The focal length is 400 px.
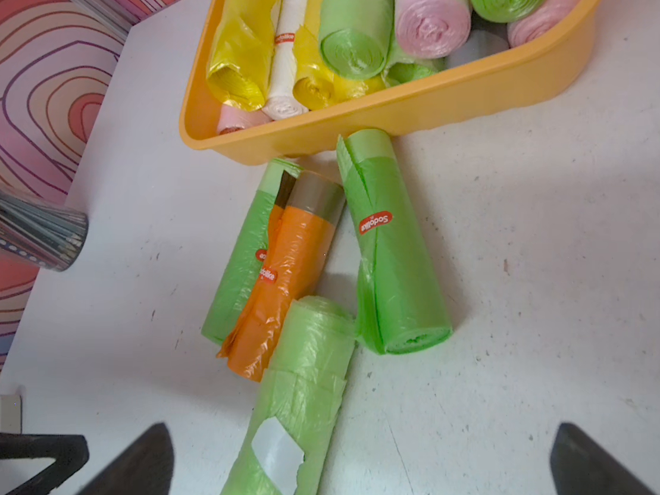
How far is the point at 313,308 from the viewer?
26.9cm

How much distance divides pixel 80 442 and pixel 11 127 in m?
0.617

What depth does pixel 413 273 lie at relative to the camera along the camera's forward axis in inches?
9.59

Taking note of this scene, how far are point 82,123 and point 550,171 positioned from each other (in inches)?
31.01

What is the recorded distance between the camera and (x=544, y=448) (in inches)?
8.29

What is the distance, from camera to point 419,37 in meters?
0.247

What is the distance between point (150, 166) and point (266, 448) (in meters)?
0.414

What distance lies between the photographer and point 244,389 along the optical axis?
0.345 m

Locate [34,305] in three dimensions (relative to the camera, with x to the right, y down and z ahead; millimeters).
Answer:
(-424, 75, 622)

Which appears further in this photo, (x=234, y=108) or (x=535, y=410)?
(x=234, y=108)

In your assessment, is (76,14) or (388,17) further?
(76,14)

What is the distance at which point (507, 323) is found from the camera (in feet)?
0.777

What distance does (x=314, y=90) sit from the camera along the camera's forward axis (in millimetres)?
353

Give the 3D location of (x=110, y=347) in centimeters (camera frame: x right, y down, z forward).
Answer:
(-24.2, 10.2, 47.7)

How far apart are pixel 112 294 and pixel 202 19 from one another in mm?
386

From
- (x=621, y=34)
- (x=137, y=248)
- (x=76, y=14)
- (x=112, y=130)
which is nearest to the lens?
(x=621, y=34)

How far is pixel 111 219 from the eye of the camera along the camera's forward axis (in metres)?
0.565

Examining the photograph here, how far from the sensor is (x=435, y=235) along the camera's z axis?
0.279 metres

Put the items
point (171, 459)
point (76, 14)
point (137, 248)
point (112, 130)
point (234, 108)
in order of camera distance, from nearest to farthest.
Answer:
point (171, 459)
point (234, 108)
point (137, 248)
point (112, 130)
point (76, 14)

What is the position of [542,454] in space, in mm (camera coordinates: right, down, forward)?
(113, 101, 211)

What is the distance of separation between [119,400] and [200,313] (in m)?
0.130

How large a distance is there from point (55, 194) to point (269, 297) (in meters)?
0.605
